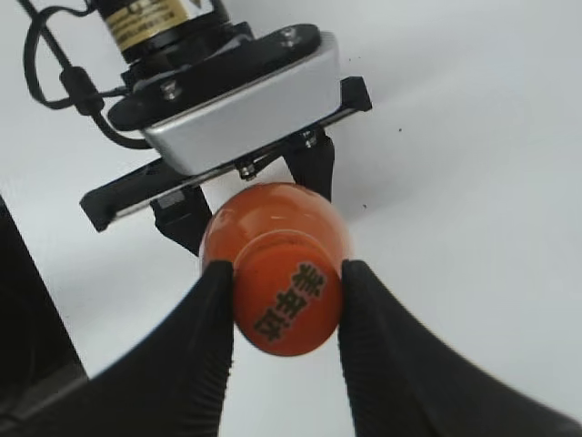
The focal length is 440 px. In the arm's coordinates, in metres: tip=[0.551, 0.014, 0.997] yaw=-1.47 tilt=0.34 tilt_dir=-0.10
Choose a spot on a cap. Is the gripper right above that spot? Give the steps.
Cap: at (286, 304)
Spot straight below the gripper: (288, 296)
Gap right in the image ≈ -0.001 m
Gap up in the image ≈ 0.002 m
Image right, in the arm's axes = (cos(yaw), sin(yaw)) = (cos(-1.47), sin(-1.47)) = (0.101, -0.995)
Image up, in the arm's axes = (-sin(yaw), cos(yaw)) = (0.995, 0.101)
Move = gap right · image right + gap up · image up = -0.001 · (0.101, -0.995) + 0.002 · (0.995, 0.101) = (0.002, 0.001) m
Target = tip + move = (0.551, 0.014) + (0.002, 0.001) = (0.553, 0.015) m
Length of the move = √(0.002² + 0.001²) = 0.002 m
Lined up (within 0.02 m)? 0.002 < 0.02, so yes
